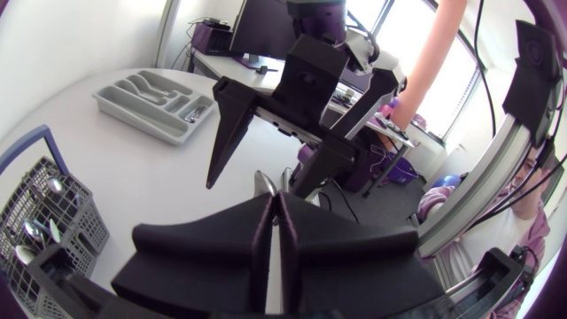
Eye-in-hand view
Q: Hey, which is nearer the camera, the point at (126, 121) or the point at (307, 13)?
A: point at (307, 13)
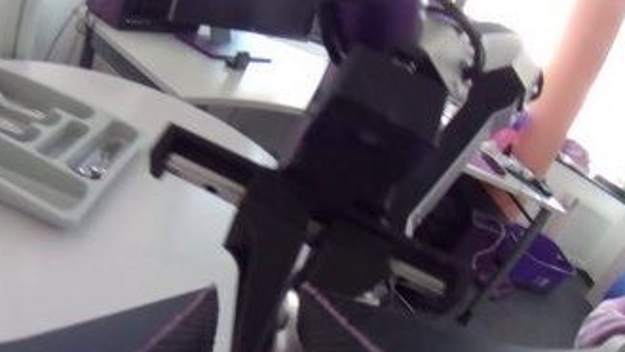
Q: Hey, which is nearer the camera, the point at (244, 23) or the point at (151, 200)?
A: point at (151, 200)
